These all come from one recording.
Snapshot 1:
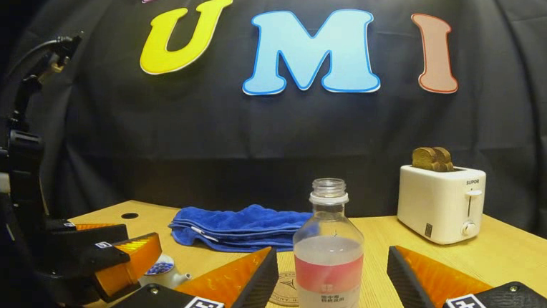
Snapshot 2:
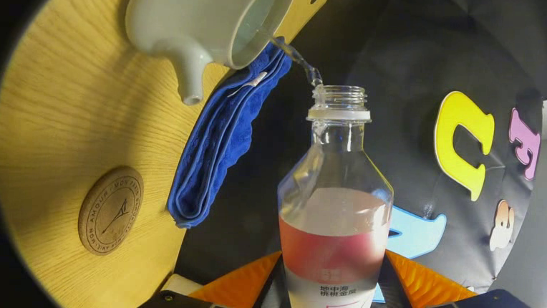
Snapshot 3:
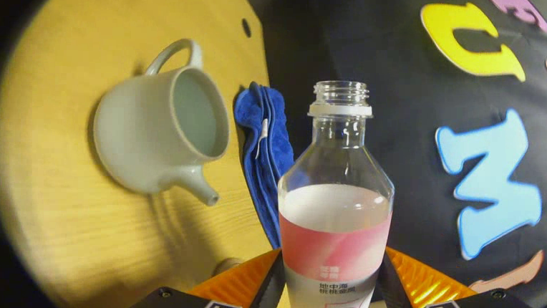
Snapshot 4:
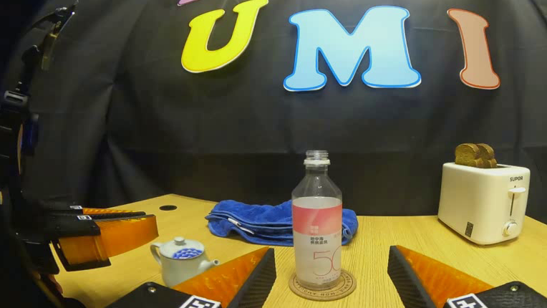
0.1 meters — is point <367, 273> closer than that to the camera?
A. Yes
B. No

B.

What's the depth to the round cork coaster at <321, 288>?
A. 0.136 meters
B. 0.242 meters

B.

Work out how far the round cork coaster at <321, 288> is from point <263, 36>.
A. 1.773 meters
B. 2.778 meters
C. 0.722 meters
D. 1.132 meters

C.

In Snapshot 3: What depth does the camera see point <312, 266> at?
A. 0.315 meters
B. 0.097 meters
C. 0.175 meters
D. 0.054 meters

B.

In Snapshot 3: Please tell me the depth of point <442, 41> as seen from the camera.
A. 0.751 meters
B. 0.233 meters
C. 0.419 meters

C.

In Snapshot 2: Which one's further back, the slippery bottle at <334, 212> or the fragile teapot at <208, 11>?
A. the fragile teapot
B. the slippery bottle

B.

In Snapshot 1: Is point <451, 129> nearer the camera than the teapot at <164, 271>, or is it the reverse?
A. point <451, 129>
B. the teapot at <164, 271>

B.

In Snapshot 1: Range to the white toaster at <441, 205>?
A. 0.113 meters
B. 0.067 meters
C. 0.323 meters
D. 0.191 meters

C.

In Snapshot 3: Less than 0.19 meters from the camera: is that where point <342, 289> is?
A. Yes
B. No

A.

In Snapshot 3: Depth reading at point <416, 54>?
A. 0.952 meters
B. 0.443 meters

B.

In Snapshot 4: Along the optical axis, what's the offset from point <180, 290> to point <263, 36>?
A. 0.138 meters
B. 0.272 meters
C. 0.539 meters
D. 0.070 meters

C.

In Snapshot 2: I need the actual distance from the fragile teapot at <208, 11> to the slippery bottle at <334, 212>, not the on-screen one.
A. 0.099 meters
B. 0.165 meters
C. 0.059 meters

A.

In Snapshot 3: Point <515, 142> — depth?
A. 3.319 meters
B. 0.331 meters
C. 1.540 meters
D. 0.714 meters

B.

